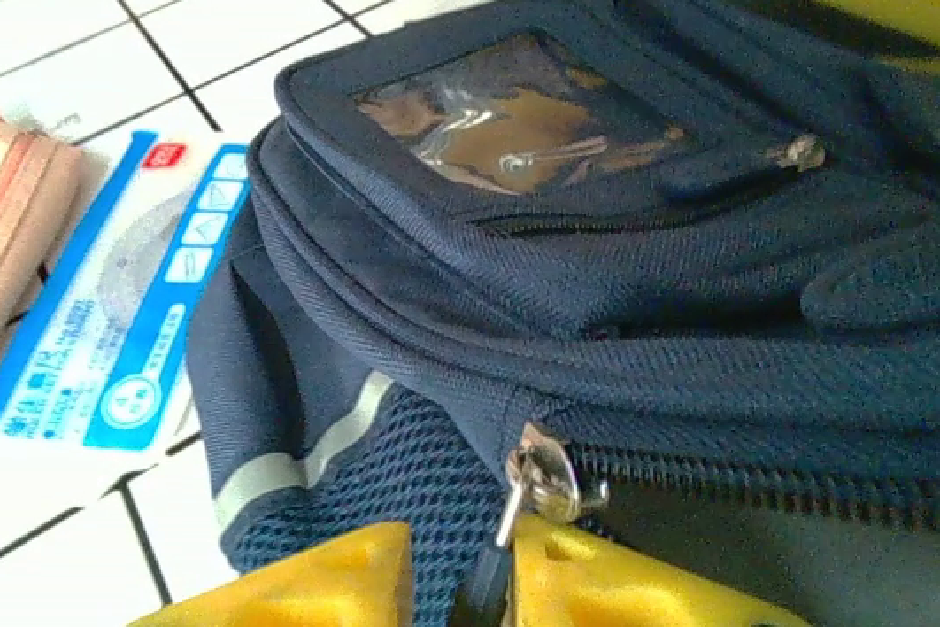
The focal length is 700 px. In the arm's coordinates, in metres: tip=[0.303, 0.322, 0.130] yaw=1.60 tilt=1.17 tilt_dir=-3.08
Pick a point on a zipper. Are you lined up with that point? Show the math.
Zipper: at (801, 156)
Where the gripper would land if it went straight down: below the image
Offset right in the image ≈ 0.099 m
Offset up in the image ≈ 0.122 m
Image right, in the arm's axes = (cos(yaw), sin(yaw)) = (cos(1.60), sin(1.60)) = (-0.029, 1.000)
Image up, in the arm's axes = (-sin(yaw), cos(yaw)) = (-1.000, -0.029)
Move = offset right · image right + offset up · image up = 0.099 · (-0.029, 1.000) + 0.122 · (-1.000, -0.029) = (-0.125, 0.095) m
Target = tip + move = (0.303, 0.322) + (-0.125, 0.095) = (0.178, 0.417) m
Length of the move = √((-0.125)² + 0.095²) = 0.157 m
Lined up (within 0.02 m)? 0.157 ≥ 0.02, so no
